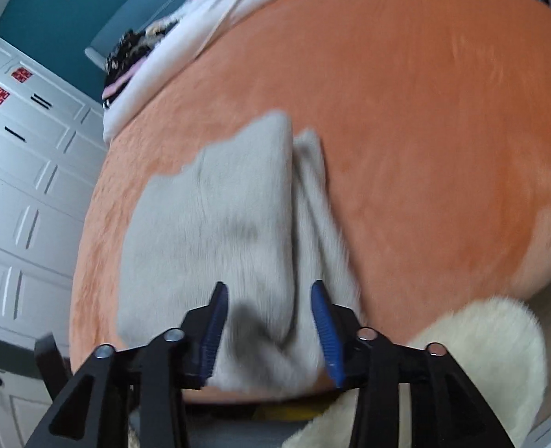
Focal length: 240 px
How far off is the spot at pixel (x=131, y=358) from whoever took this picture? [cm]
6.6

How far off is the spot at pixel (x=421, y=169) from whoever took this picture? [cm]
17.5

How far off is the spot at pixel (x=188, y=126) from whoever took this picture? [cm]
45.7

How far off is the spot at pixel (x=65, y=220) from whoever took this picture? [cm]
107.3

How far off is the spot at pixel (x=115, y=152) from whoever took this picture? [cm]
81.0

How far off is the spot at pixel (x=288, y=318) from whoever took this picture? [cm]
15.2

